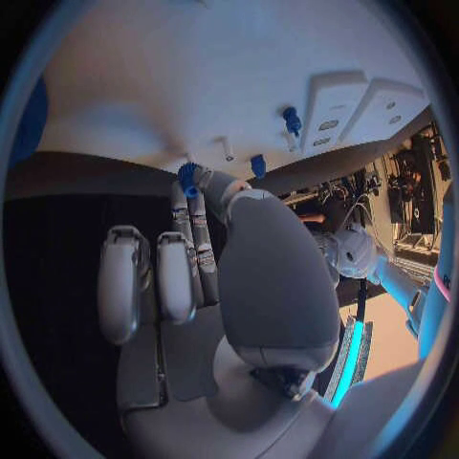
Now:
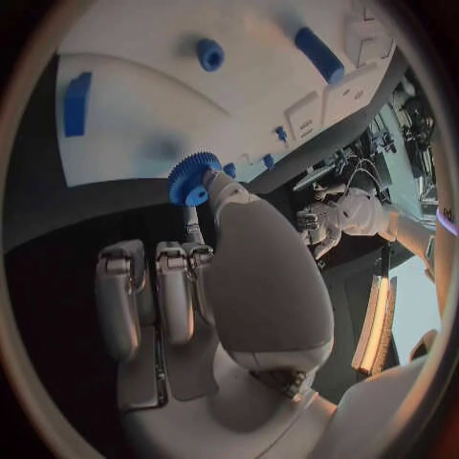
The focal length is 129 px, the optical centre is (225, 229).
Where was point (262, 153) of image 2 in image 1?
[252, 149]
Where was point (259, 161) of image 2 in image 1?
[245, 160]
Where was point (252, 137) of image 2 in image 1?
[242, 104]
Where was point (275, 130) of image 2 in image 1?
[284, 113]
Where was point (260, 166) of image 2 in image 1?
[245, 169]
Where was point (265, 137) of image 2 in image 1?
[264, 117]
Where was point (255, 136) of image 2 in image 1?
[248, 105]
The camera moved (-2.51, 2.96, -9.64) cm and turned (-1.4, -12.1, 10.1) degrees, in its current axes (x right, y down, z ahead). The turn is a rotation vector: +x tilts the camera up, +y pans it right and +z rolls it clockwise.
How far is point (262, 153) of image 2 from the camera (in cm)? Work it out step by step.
Match in image 1: (252, 149)
Lens distortion: too large to triangulate
Depth by eye: about 23.2 cm
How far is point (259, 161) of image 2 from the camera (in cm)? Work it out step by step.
Match in image 1: (245, 160)
Lens distortion: too large to triangulate
Depth by eye: about 26.3 cm
